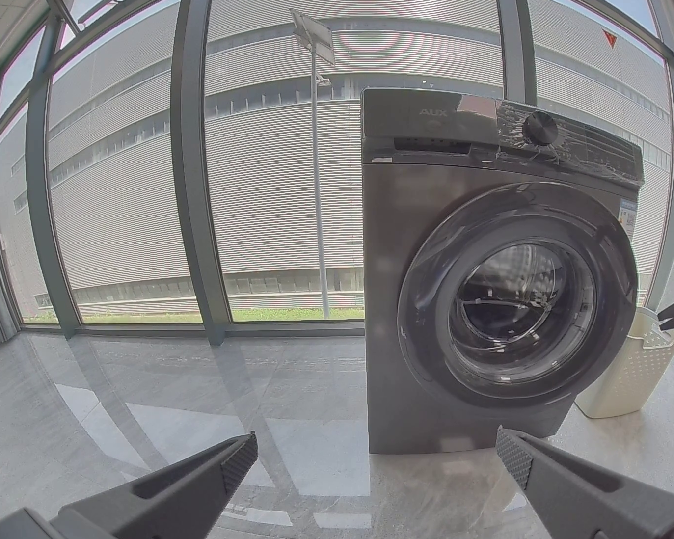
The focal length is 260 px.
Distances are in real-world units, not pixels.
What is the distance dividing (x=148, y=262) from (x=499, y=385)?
68.02 inches

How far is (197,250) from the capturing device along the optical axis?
3.676 feet

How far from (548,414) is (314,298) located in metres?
1.096

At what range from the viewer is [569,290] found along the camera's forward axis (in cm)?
39.0

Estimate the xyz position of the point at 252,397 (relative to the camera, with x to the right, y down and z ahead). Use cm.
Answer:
(-32.7, 46.4, 85.5)

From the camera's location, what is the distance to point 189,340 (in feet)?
4.287

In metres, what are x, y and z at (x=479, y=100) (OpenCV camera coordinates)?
(0.212, -0.276, 0.329)

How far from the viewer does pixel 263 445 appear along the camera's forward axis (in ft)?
2.131

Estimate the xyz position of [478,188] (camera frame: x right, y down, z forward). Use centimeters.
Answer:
(22.1, -13.7, 36.6)

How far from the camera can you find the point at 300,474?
0.546 m

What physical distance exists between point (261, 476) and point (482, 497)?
586 millimetres

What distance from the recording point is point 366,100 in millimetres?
357

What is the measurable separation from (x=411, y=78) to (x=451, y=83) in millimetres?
179

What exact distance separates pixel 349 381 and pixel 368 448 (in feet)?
1.036

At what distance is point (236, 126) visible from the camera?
3.593 feet

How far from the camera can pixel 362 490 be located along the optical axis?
0.487 meters

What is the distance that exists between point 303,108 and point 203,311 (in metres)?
1.045

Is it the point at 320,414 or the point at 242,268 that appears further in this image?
the point at 242,268

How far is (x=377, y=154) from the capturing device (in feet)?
1.234

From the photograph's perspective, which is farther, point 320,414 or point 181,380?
point 181,380

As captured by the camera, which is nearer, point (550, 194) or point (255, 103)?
point (550, 194)

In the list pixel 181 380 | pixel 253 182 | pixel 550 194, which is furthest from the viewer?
pixel 253 182

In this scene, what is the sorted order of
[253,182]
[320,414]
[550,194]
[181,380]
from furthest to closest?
[253,182], [181,380], [320,414], [550,194]
